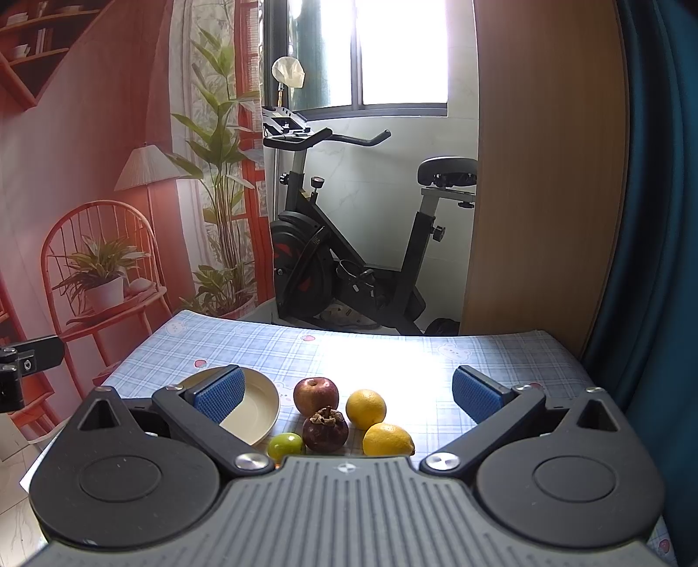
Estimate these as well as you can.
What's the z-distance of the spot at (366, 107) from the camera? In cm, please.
143
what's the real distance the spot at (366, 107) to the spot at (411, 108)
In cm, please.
26
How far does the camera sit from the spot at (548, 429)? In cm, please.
8
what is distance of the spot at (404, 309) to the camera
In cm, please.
122
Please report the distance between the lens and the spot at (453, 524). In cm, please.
4
